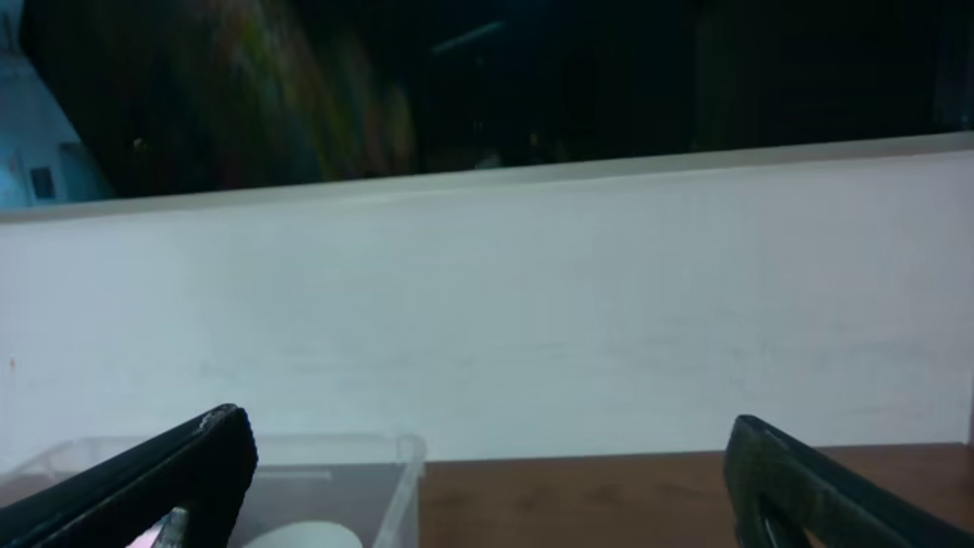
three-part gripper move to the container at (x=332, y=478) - left: 14.8 cm / down: 31.1 cm / forward: 28.0 cm
